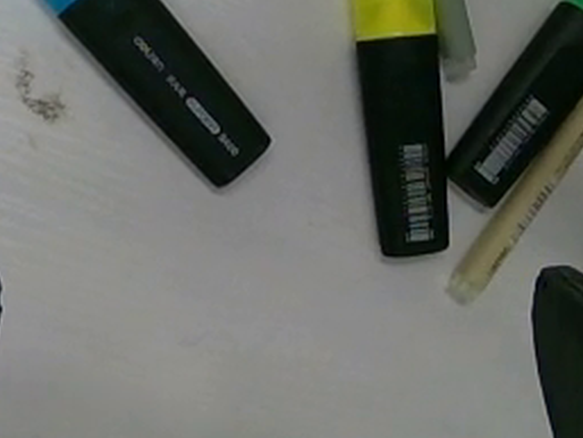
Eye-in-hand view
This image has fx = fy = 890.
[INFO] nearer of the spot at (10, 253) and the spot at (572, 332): the spot at (572, 332)
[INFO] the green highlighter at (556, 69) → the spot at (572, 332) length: 19.1cm
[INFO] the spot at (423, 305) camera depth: 31.0cm
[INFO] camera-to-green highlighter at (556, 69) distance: 30.1cm
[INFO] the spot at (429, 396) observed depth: 31.4cm
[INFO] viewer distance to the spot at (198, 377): 29.3cm
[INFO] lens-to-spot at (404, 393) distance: 31.2cm
